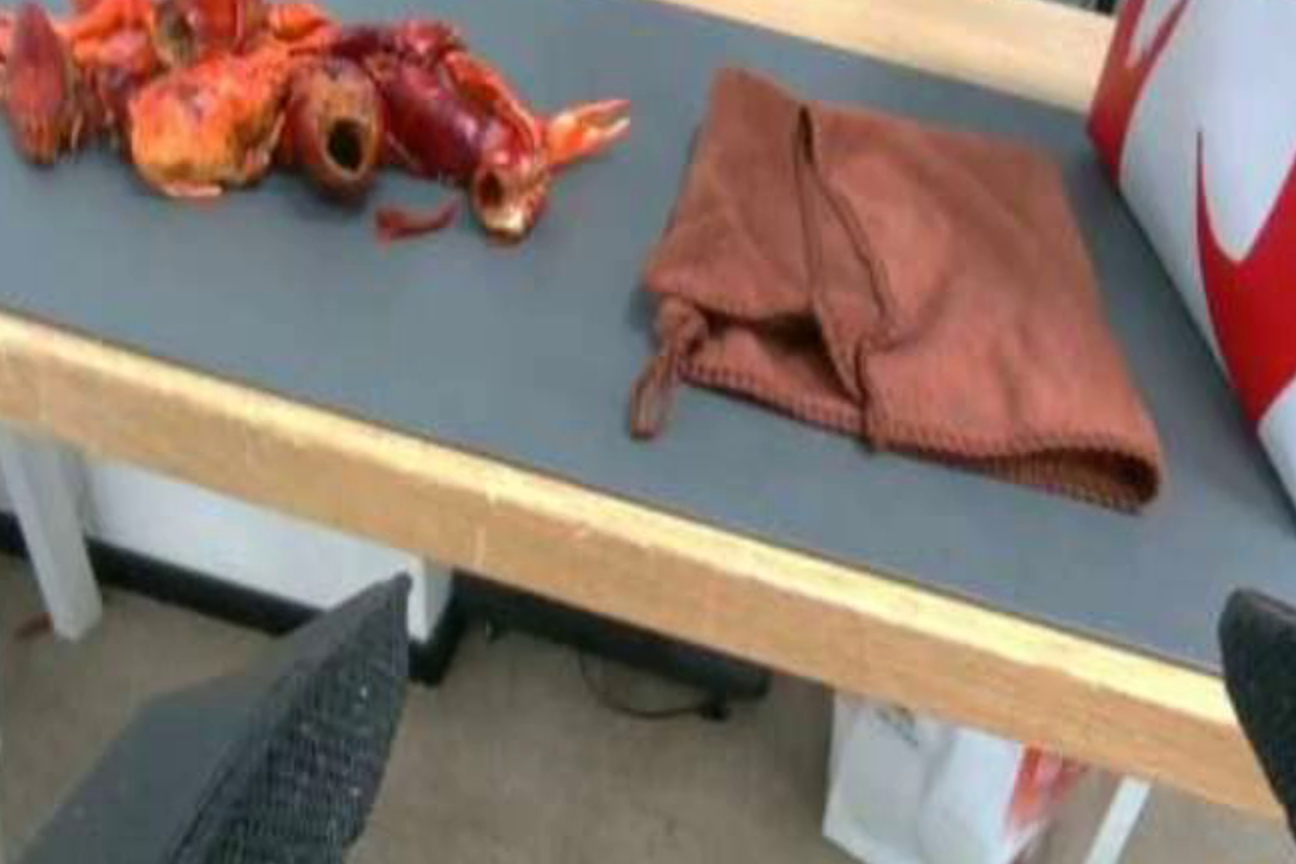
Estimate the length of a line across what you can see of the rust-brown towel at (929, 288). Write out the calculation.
True size ≈ 16.0 cm
Edge pixels: (658, 249), (1101, 314)
Size in pixels = √((1101 − 658)² + (314 − 249)²) = 448 px
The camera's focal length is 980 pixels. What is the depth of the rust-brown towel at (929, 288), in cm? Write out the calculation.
Depth = focal length × true size / size in pixels = 980 × 16.0 / 448 = 35.0 cm
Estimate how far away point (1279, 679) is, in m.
0.110
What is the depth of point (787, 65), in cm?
54.4
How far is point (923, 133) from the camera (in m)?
0.429
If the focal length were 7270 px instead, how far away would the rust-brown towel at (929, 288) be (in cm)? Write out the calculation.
Depth = focal length × true size / size in pixels = 7270 × 16.0 / 448 = 259.6 cm
